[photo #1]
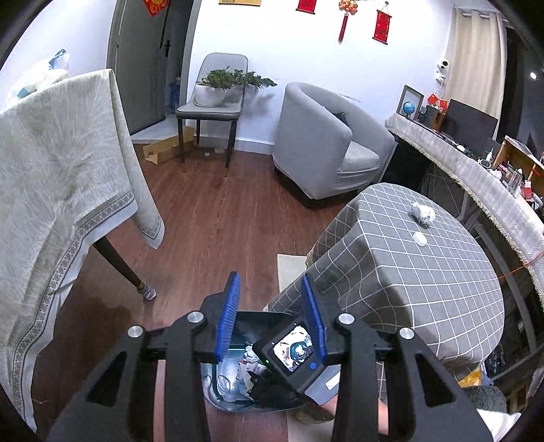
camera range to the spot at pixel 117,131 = 27.2 centimetres
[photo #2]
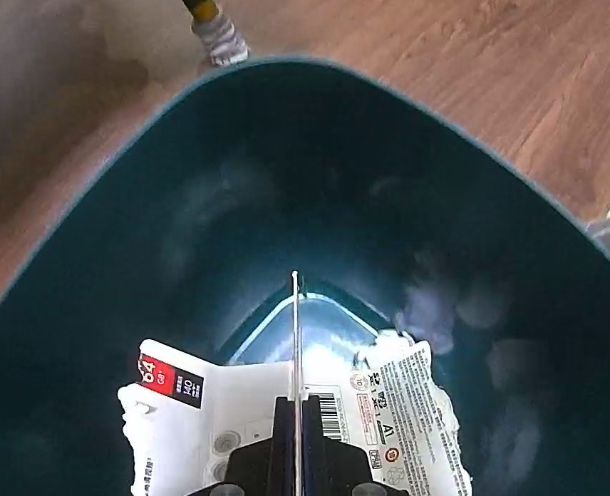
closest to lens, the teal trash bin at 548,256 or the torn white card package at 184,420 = the torn white card package
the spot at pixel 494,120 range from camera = 48.6 centimetres
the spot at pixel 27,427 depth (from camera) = 15.3 centimetres
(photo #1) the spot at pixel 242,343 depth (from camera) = 58.7 centimetres
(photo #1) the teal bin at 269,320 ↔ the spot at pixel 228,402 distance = 31.9 centimetres
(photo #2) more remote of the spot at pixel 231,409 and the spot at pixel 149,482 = the spot at pixel 231,409
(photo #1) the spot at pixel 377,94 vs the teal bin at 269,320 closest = the teal bin at 269,320
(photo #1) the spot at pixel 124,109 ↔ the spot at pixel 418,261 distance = 249.1 centimetres
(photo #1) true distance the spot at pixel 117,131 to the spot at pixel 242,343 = 65.6 centimetres
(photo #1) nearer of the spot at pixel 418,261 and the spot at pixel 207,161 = the spot at pixel 418,261
